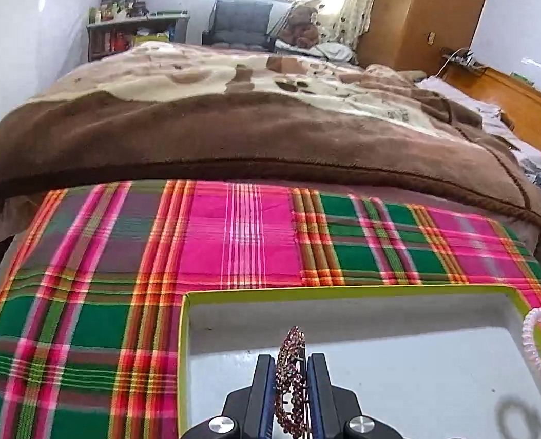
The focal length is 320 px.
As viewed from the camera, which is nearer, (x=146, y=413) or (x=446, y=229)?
(x=146, y=413)

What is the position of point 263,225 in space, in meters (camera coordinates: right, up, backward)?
(-0.007, -0.006, -0.278)

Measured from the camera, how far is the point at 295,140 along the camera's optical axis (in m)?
0.633

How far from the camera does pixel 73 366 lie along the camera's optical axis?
0.148m

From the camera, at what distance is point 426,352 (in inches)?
7.46

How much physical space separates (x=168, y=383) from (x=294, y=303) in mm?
90

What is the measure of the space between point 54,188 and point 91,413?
0.540 m

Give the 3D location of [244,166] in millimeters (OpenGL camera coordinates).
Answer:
(-49, 99, -585)

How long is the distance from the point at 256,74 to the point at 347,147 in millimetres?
502

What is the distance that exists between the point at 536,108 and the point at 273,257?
5.825 feet

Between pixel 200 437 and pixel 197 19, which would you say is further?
pixel 197 19

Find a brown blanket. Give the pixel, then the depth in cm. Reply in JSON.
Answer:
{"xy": [220, 129], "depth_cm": 61.1}

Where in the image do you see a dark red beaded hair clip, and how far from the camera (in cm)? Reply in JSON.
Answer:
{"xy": [290, 385], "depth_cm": 11.6}

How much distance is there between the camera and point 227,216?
0.283 metres

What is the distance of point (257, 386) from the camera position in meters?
0.091

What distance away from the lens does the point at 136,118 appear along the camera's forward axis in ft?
1.855

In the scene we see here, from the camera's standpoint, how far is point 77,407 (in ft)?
0.423

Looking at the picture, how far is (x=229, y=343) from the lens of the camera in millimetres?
179

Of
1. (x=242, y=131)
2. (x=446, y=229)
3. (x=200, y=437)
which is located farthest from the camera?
(x=242, y=131)
